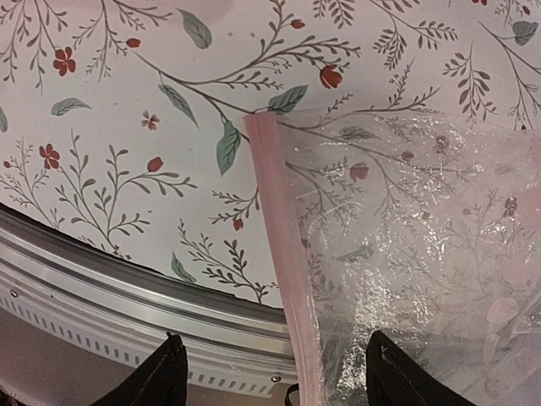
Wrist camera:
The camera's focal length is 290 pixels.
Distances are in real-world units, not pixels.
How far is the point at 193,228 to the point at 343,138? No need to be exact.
Straight line: 104 mm.
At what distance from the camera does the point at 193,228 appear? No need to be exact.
Approximately 174 mm.
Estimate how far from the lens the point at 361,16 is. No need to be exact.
124 mm, roughly.
